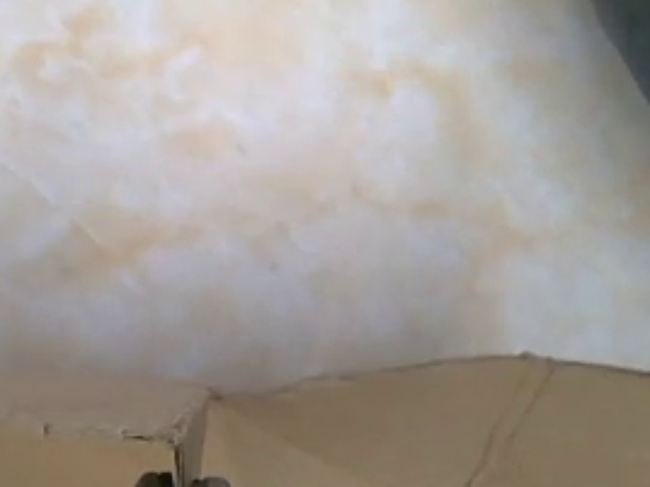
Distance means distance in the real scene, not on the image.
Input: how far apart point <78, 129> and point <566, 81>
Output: 20.5 cm
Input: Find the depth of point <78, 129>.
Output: 40.5 cm
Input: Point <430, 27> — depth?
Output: 42.6 cm
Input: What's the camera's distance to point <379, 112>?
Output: 41.5 cm
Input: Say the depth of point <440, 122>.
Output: 41.5 cm
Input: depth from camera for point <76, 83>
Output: 41.0 cm
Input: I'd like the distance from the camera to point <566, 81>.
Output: 42.3 cm
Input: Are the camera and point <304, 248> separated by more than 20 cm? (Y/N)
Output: Y
